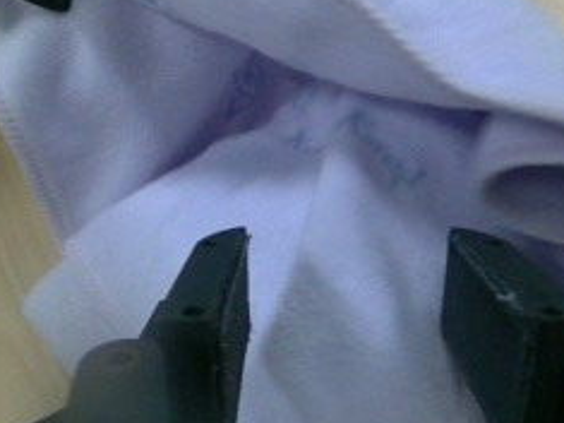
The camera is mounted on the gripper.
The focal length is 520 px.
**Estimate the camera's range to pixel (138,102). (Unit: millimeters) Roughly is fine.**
201 mm, roughly.

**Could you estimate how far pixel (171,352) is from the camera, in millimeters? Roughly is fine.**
Roughly 73 mm.

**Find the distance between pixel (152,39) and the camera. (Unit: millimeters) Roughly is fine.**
Around 194 mm.

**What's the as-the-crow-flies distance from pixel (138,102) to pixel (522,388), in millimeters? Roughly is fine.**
170 mm or so.

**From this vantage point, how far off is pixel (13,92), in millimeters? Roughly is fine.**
I'd say 189 mm.

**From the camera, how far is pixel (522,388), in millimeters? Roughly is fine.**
Roughly 71 mm.

